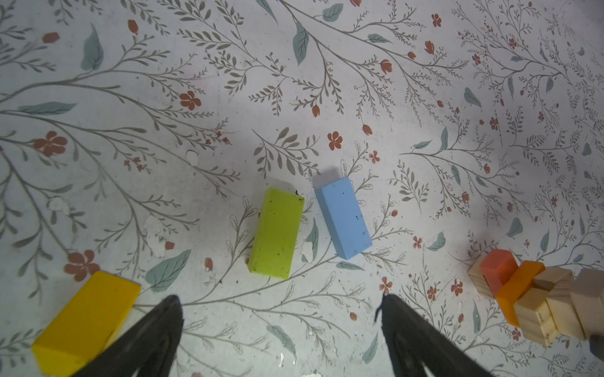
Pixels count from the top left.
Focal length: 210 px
Question: If the light blue block at x=344, y=218 started tipping sideways toward the yellow block at x=85, y=323, which side of the light blue block at x=344, y=218, right or left as the camera sees it, would need a brace?
Answer: left

Question: If you removed whichever of the light blue block at x=344, y=218 or the yellow block at x=85, y=323 is further left in the image, which would remain?
Answer: the light blue block

